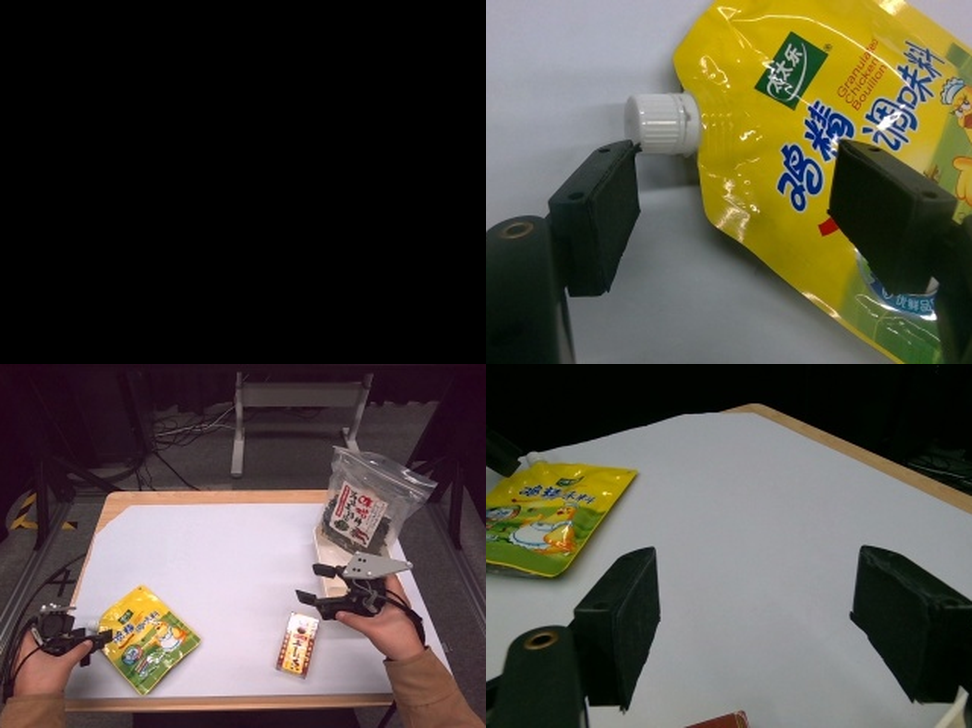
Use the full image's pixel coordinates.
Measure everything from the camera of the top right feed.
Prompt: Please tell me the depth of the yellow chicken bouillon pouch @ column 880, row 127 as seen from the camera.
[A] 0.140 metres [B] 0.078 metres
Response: A

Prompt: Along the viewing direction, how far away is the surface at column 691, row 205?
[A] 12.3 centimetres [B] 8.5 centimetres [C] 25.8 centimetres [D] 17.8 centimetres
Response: A

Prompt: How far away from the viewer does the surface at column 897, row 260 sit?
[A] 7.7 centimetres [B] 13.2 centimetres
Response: A

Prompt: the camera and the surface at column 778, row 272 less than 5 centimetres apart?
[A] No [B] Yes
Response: A

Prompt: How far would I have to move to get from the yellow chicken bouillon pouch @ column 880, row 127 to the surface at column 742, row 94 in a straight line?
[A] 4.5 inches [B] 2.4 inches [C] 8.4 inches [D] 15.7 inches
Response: B

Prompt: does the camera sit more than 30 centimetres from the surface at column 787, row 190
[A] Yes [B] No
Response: B

